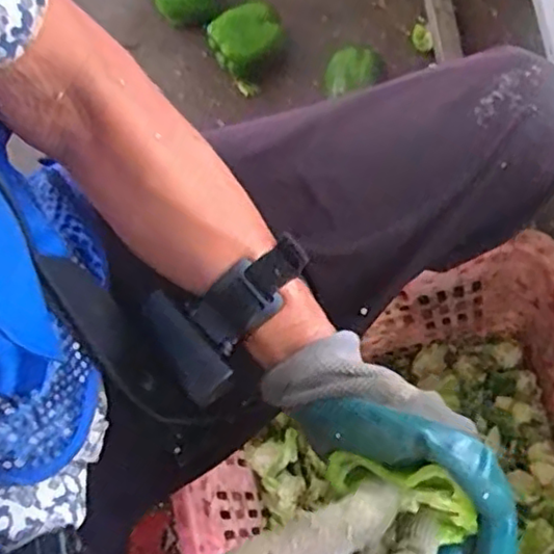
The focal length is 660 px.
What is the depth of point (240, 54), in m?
0.838
